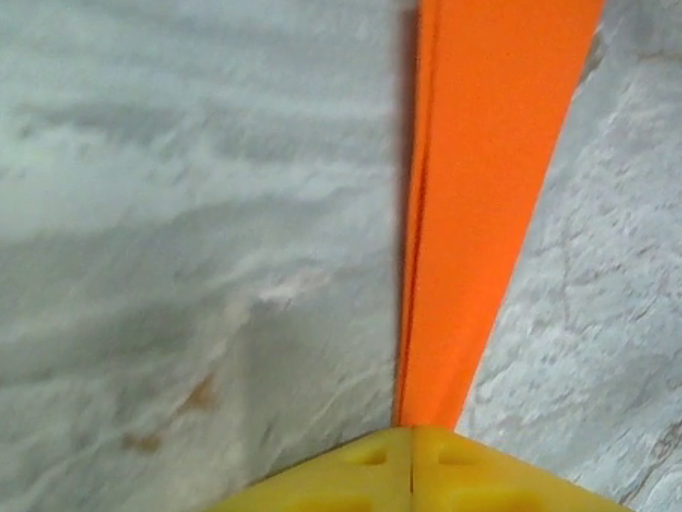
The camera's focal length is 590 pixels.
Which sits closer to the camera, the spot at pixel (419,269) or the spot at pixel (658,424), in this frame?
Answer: The spot at pixel (419,269)
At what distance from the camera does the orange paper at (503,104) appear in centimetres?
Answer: 8.9 cm
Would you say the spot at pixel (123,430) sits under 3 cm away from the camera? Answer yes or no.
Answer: No
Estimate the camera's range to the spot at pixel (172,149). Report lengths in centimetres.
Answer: 6.2 cm
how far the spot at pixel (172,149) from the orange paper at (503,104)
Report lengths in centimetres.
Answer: 5.1 cm
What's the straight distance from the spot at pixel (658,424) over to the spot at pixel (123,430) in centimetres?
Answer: 14.5 cm
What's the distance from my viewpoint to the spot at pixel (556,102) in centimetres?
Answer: 9.6 cm
